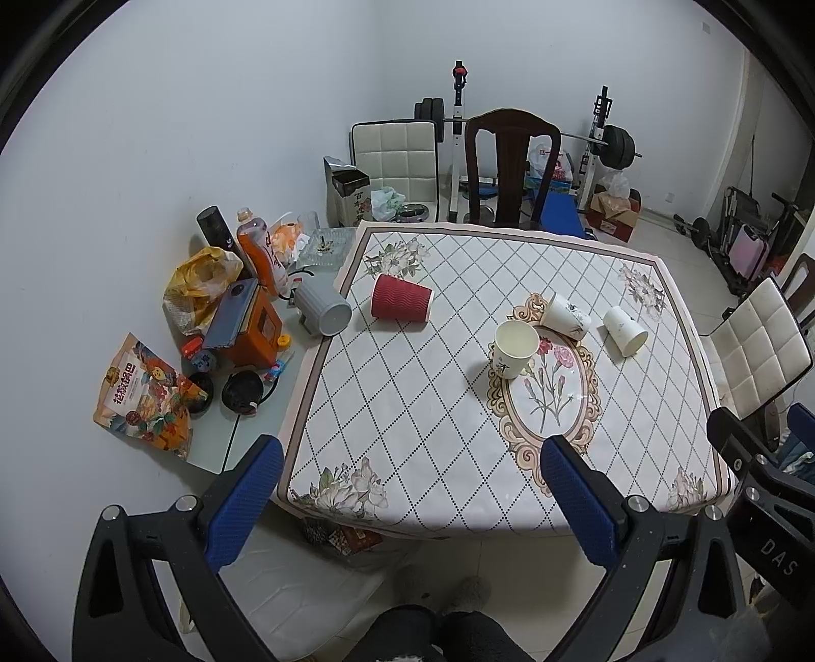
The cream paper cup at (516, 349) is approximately 6.5 cm in width.
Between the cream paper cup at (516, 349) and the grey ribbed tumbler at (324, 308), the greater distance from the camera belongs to the grey ribbed tumbler.
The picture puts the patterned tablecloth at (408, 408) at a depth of 51.5 cm.
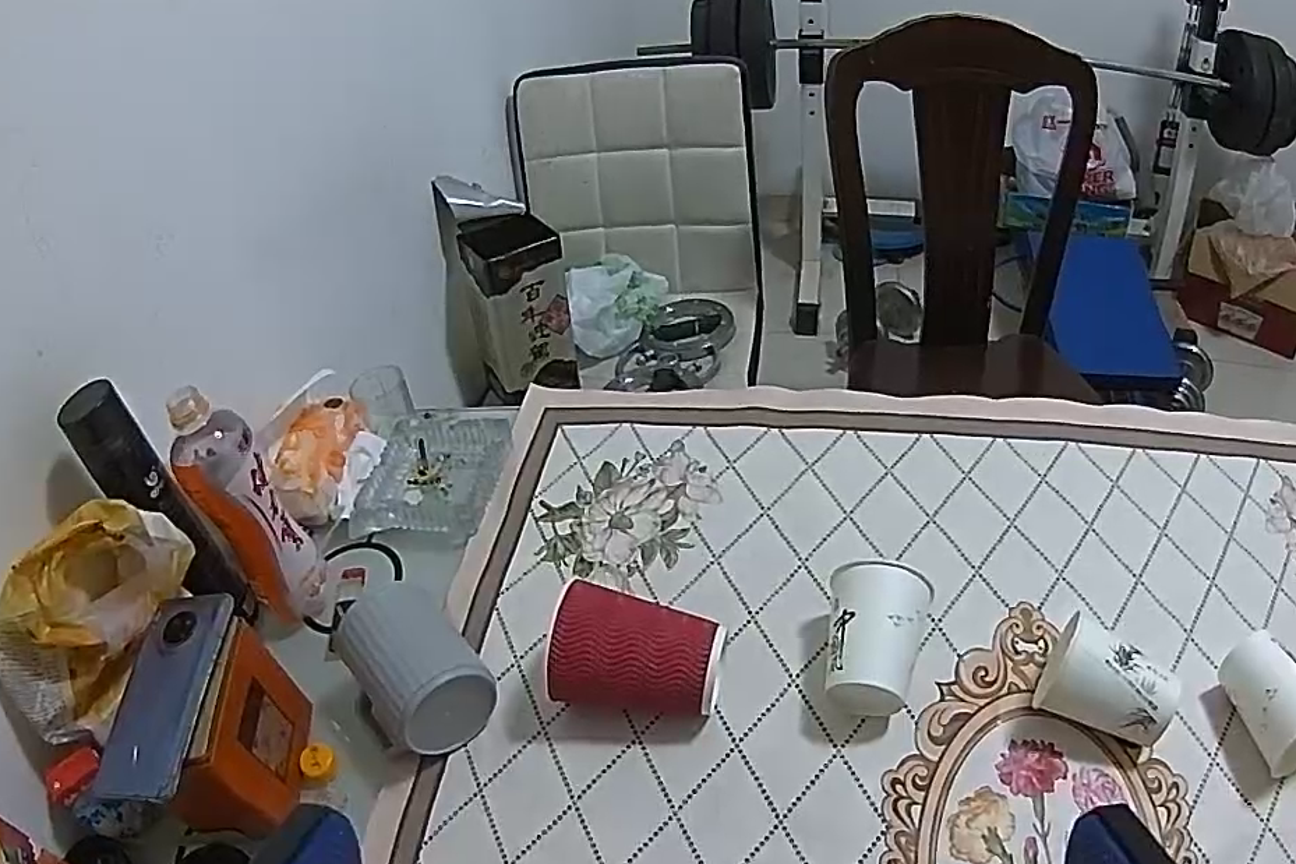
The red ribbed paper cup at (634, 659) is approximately 7.7 cm in width.
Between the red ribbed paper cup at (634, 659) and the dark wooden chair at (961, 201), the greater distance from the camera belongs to the dark wooden chair.
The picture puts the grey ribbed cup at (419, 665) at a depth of 54.1 cm.
